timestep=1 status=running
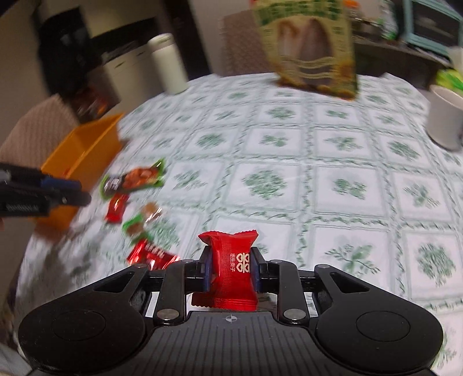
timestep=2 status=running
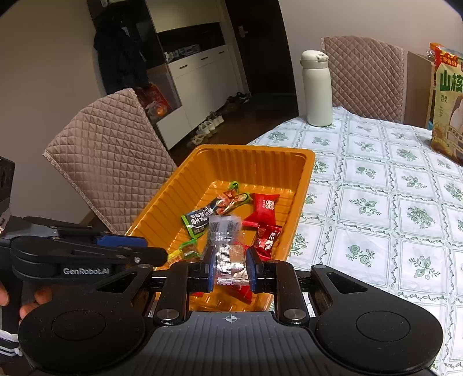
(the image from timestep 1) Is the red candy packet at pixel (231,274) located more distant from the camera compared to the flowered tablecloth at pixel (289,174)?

No.

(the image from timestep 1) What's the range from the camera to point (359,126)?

286mm.

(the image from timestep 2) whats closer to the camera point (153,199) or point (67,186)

Point (153,199).

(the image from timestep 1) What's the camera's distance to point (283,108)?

361mm.

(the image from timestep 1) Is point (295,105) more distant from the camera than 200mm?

Yes.

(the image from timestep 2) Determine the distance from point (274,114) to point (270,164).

2243mm.

